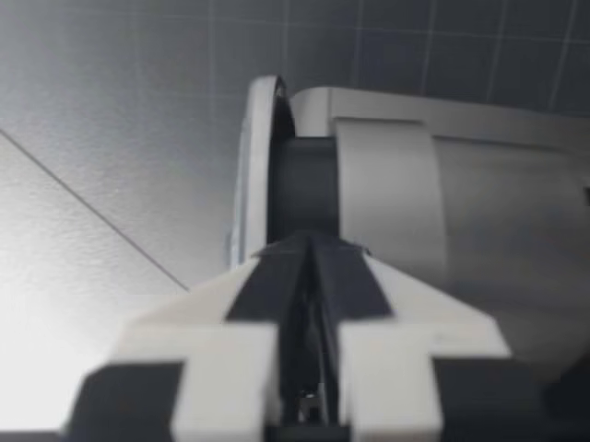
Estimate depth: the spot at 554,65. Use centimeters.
49.8
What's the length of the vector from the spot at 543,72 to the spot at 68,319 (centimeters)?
51.6
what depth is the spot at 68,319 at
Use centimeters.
60.9
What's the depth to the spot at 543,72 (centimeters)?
50.0
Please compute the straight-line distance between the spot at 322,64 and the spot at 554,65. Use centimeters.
19.7
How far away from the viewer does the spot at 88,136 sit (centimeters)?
53.6
